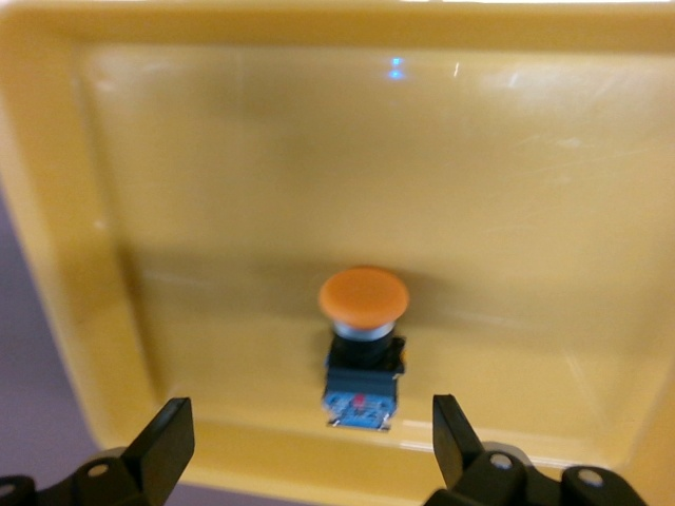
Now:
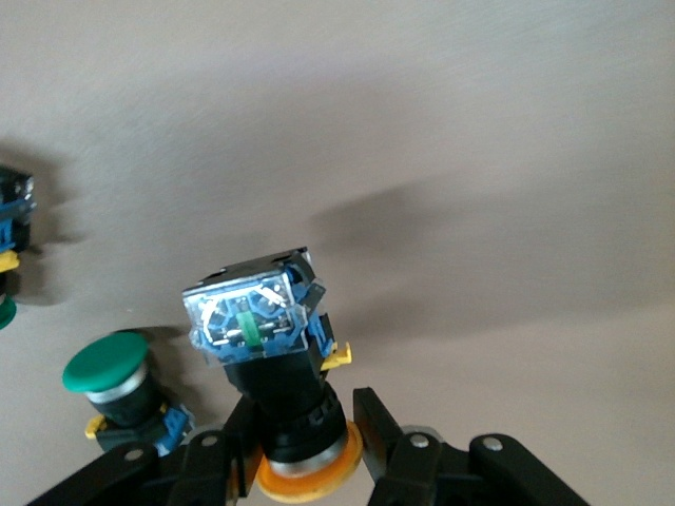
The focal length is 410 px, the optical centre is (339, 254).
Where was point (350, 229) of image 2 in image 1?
out of view
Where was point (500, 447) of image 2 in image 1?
on the gripper
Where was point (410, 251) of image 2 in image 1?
out of view
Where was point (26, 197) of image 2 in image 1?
out of view
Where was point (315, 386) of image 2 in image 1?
moved
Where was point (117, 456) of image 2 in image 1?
on the gripper
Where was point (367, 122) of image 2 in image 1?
out of view
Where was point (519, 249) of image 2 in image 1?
out of view
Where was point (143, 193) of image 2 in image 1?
out of view
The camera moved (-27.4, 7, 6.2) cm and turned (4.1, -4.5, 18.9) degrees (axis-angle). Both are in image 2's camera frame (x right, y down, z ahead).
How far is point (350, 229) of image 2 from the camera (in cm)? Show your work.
Same point in image 1: out of view, so can't triangulate
Estimated depth ≈ 18.0 cm
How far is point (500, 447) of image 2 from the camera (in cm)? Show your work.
Same point in image 1: it moves with the camera, so can't triangulate
Estimated depth ≈ 10.5 cm
